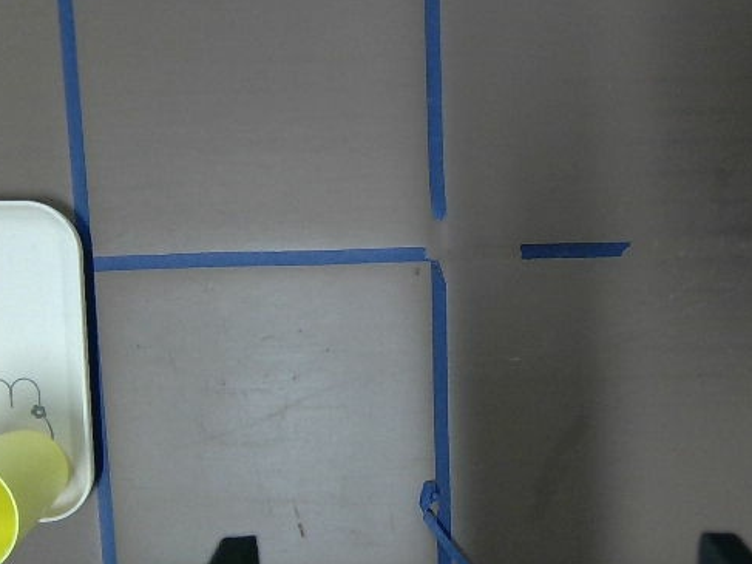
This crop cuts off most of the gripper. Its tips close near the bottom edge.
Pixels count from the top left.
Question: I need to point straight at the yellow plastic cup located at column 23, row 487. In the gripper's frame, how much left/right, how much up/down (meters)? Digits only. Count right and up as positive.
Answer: [-0.259, -0.095]

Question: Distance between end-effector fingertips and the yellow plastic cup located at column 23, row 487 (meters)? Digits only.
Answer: 0.385

